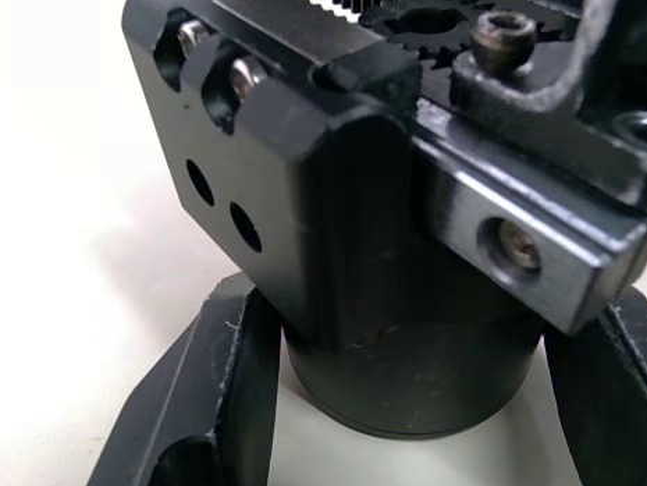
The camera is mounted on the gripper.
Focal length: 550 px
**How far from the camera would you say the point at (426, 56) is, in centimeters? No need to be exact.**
6 centimeters

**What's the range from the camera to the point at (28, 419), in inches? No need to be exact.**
4 inches

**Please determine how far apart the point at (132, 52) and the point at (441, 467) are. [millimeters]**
77 millimeters

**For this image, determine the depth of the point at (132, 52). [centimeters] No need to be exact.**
7 centimeters

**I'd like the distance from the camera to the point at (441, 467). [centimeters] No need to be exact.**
9 centimeters

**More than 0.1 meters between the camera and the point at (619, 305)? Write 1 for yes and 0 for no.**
0

